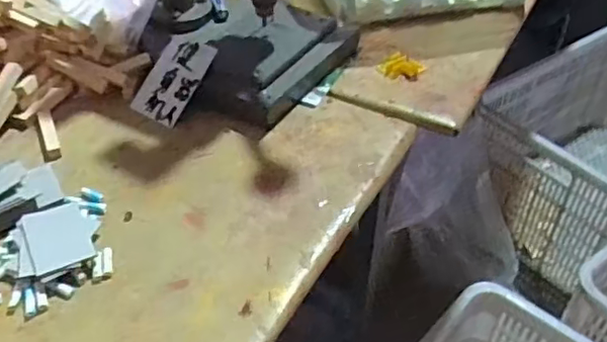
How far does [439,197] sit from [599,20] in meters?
1.11

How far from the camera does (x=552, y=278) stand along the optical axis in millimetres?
1256

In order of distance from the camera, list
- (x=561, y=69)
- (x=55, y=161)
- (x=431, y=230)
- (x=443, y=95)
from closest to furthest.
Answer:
(x=55, y=161) → (x=443, y=95) → (x=431, y=230) → (x=561, y=69)

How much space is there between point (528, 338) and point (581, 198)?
0.34 m

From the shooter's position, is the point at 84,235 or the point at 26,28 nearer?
the point at 84,235

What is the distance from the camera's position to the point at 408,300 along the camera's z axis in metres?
1.10

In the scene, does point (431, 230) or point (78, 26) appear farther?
point (431, 230)

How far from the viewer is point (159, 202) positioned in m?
0.49

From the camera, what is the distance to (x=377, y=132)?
1.804 ft

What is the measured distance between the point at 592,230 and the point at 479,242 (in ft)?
0.68

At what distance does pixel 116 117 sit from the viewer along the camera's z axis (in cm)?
56.5

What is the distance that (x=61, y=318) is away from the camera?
40.8 centimetres

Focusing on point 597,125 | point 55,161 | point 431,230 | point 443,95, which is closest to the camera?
point 55,161

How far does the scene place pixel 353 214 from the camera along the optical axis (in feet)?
1.58

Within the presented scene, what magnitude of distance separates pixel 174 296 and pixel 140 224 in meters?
0.08

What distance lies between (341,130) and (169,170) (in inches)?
6.18

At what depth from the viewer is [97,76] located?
0.58m

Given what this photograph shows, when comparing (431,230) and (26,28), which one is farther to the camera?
(431,230)

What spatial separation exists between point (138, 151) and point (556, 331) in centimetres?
65.2

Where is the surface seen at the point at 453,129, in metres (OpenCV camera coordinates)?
(0.135, -0.038, 0.549)

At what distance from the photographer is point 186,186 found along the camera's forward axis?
1.646ft

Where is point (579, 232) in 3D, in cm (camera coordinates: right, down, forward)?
(52.6, 11.7, 116.1)

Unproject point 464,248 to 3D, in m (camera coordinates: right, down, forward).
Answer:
(0.305, 0.146, 1.152)
